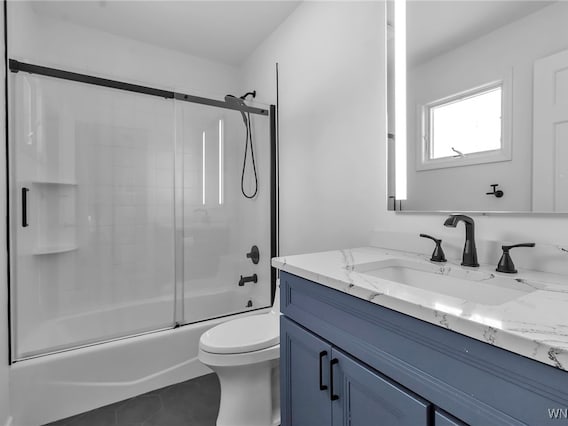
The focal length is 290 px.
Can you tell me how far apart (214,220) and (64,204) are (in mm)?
1030

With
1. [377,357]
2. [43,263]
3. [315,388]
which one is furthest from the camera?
[43,263]

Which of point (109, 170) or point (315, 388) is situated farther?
point (109, 170)

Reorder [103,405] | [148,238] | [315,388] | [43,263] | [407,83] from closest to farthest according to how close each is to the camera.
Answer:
[315,388] → [407,83] → [103,405] → [43,263] → [148,238]

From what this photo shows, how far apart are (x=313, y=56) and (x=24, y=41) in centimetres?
184

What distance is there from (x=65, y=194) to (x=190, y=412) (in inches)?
65.1

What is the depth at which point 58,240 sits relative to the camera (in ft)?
6.70

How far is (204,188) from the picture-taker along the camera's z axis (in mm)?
2453

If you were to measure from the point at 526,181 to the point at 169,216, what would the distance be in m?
2.25

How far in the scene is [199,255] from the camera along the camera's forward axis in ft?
7.85

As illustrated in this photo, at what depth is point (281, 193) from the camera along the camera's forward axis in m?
2.33

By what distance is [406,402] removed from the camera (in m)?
0.67

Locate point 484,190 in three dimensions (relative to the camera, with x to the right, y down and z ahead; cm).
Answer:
(75, -8, 109)

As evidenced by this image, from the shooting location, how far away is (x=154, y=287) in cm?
239

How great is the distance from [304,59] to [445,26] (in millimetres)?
1008

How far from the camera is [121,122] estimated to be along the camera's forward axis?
7.47ft

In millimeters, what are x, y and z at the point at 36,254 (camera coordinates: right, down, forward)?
(-1569, 264, 1891)

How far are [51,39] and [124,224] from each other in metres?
1.50

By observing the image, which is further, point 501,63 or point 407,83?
point 407,83

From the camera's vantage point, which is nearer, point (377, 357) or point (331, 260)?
point (377, 357)

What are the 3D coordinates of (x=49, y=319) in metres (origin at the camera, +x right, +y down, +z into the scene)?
(-1.52, 0.69, 1.93)

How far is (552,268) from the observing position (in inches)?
35.8

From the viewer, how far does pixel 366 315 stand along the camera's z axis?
0.79 m
